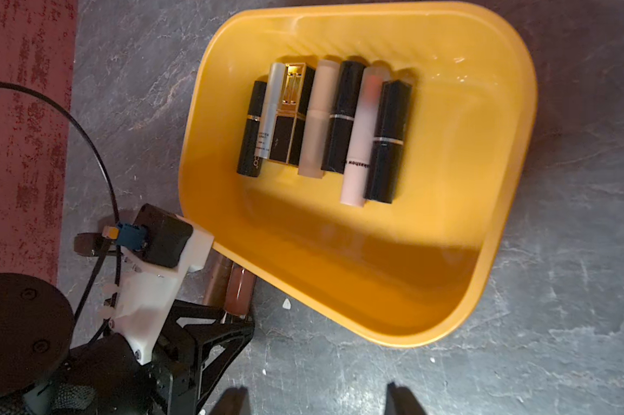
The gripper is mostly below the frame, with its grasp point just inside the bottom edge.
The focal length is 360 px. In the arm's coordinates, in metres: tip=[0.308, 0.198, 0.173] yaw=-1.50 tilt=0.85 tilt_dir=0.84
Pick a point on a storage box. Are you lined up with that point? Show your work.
Storage box: pixel (457, 156)
Going straight down, the gripper lands at: (442, 337)
Error right in the picture ~ -0.009 m (measured in the arm's xy plane; from this camera angle, the point appears right of the landing spot)
Error up in the picture ~ 0.094 m
Picture right, in the arm's axes = (cos(yaw), sin(yaw)) = (cos(-1.50), sin(-1.50)) = (0.071, -0.997)
Picture up, in the arm's axes = (-sin(yaw), cos(yaw)) = (0.997, 0.071)
Move = error right * picture right + error up * picture up = -0.009 * (0.071, -0.997) + 0.094 * (0.997, 0.071) = (0.093, 0.016) m
Goal = tip + move = (0.308, 0.198) + (0.093, 0.016) = (0.401, 0.214) m
Length of the move = sqrt(0.093**2 + 0.016**2) = 0.094 m
Lined up (within 0.02 m)? 0.094 >= 0.02, so no
